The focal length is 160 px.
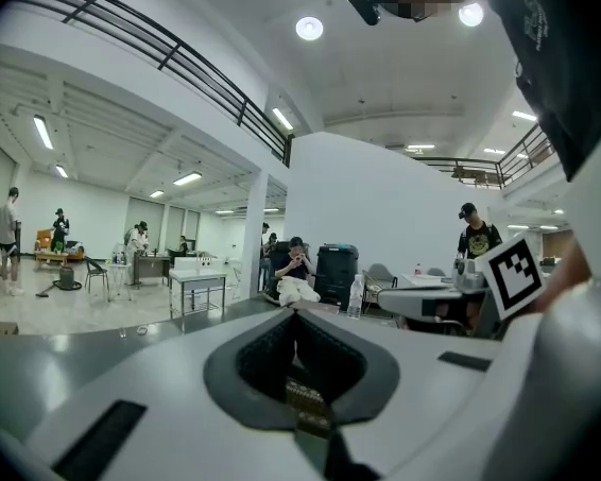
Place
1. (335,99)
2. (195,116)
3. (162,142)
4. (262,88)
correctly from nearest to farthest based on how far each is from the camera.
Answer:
(195,116) < (162,142) < (262,88) < (335,99)

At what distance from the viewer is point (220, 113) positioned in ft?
5.558

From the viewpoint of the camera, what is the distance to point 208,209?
5.046 meters

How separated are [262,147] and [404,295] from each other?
312.1cm

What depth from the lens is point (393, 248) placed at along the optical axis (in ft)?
8.543

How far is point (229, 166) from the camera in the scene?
9.972 feet

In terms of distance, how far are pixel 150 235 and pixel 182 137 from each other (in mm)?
4460

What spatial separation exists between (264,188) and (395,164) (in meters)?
2.534

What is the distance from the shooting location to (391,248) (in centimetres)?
261.7

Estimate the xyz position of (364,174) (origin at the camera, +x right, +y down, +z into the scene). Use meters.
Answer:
(1.259, -1.266, 2.865)

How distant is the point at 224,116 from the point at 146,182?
3.863m

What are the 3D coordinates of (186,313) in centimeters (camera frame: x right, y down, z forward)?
(-148.8, 99.2, 173.4)

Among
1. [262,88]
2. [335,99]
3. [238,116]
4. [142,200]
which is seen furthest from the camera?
[335,99]

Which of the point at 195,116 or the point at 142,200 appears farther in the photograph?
the point at 142,200

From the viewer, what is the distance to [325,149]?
10.602 feet

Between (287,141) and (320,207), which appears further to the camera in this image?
(287,141)

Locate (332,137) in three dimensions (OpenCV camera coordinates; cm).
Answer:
(75.2, -230.3, 317.4)

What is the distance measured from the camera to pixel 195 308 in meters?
1.914

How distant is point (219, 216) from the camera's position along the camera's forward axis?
5.554 m

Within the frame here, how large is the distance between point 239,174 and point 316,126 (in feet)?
11.932

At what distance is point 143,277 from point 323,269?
3.882 metres

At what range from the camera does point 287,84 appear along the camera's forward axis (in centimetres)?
309.7
